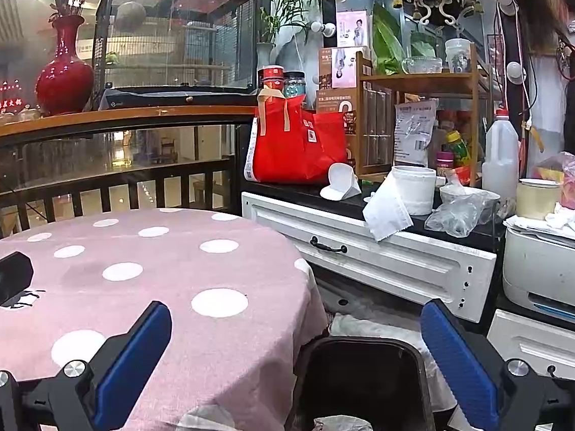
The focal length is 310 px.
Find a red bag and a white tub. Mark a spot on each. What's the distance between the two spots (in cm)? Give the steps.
Red bag: pixel (297, 143), depth: about 85.7 cm
White tub: pixel (413, 188), depth: about 62.0 cm
Offset in the image plane: about 28.5 cm
Depth offset = 85.7 - 62.0 = 23.7 cm
Total distance = sqrt(offset in the image plane^2 + depth offset^2) = sqrt(28.5^2 + 23.7^2) = 37.1 cm
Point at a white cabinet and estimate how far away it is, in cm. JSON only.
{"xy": [398, 259], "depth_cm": 63.5}
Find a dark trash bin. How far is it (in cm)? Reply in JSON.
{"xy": [413, 400], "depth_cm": 43.2}
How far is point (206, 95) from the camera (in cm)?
94.1
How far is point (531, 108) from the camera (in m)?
0.64
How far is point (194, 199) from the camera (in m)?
1.58
